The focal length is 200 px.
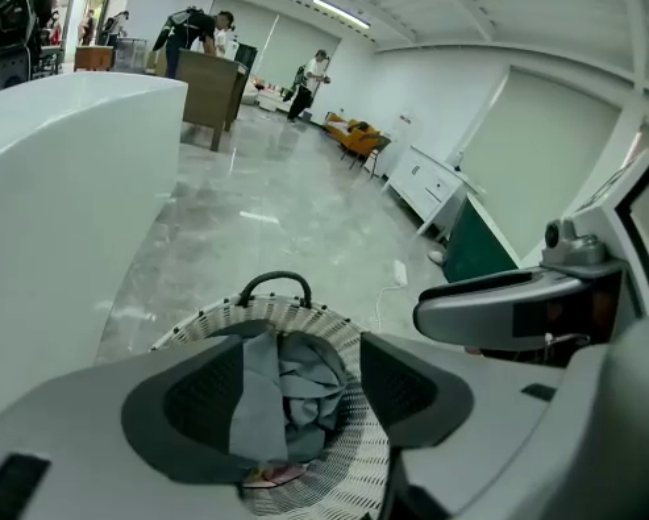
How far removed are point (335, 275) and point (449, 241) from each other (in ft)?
4.43

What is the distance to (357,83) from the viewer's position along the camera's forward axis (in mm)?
3983

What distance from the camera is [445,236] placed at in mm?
2331

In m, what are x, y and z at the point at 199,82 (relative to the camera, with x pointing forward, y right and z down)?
(0.938, -0.891, -1.279)

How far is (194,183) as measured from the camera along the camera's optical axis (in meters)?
1.00

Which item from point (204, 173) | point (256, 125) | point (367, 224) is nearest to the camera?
point (204, 173)

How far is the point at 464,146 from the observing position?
7.143 feet

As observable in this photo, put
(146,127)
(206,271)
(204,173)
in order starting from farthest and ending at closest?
(204,173)
(206,271)
(146,127)

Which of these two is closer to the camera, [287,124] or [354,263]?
[354,263]

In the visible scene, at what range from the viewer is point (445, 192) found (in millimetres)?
1905

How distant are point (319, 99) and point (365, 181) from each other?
11.760ft

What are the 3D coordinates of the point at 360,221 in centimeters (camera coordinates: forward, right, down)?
(165.8, 30.4, -32.0)

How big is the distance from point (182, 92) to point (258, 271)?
0.89 meters

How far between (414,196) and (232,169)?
2.06 metres

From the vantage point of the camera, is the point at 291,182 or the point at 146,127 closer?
the point at 146,127

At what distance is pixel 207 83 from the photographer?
37.99 inches

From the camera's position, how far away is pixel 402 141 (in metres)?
2.96

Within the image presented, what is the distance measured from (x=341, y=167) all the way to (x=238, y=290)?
8.176 feet

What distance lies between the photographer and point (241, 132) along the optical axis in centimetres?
199.5

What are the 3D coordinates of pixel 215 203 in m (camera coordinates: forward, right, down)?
(0.975, -0.605, -0.308)

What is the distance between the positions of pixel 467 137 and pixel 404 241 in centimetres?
188.4

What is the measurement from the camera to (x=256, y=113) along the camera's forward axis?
124.27 inches

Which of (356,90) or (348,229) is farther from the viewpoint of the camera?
(356,90)
